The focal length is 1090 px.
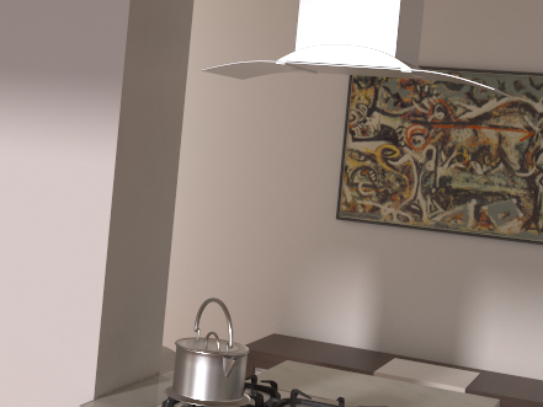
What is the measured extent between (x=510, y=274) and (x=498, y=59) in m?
1.03

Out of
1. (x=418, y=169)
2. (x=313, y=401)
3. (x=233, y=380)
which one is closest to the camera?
(x=233, y=380)

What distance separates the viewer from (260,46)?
5741 millimetres

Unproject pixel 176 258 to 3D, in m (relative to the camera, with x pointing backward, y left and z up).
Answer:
(-5.94, 0.52, -0.30)

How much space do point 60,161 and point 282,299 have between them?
3047mm

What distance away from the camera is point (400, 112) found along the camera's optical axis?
18.0ft

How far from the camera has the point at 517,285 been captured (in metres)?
5.36

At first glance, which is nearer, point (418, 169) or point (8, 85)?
point (8, 85)

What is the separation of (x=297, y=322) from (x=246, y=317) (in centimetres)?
28

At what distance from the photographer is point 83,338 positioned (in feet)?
9.22

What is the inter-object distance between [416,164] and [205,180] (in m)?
1.14

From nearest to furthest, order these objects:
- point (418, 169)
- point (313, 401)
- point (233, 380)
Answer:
point (233, 380), point (313, 401), point (418, 169)

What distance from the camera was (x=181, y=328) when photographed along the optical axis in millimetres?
5937

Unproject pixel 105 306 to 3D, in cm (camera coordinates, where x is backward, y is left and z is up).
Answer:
(-281, 43, -27)

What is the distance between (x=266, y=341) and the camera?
5.48 meters

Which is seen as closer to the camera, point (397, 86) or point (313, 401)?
point (313, 401)

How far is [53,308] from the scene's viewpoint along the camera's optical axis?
2.84m

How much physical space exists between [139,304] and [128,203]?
31 centimetres

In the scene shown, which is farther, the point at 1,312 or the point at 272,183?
the point at 272,183

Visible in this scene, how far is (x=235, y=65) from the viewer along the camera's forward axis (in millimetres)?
2745

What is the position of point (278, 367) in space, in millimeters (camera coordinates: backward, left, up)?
(-4178, -23, -614)

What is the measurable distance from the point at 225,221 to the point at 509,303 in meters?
1.48

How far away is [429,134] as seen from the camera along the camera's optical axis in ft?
17.9
